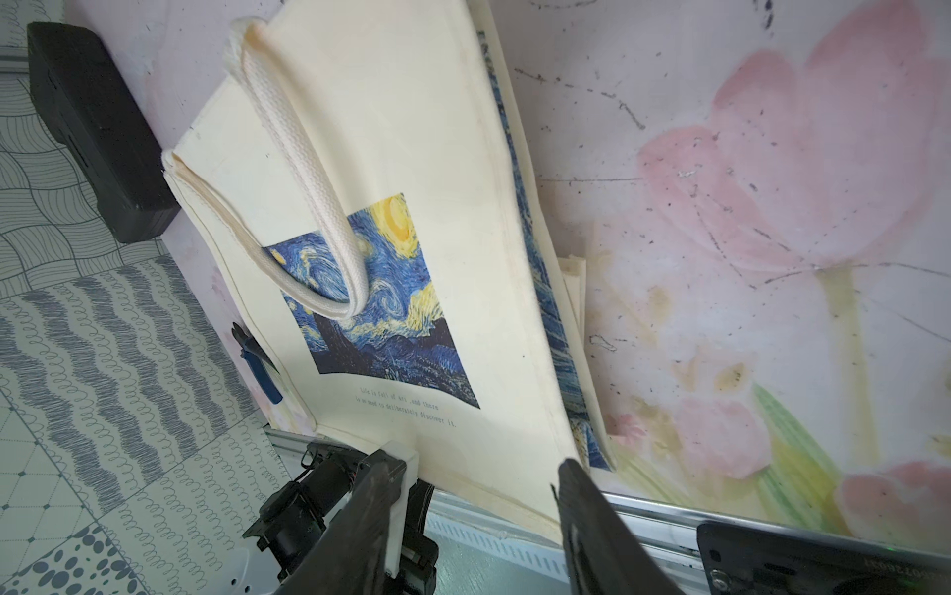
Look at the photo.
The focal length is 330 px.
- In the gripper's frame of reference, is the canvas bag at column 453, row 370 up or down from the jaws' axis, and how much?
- down 6.1 centimetres
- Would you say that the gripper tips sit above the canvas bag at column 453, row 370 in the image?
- no
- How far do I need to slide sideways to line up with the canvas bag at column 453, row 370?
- left 1.3 centimetres
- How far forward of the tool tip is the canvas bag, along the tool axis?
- 12.1 centimetres
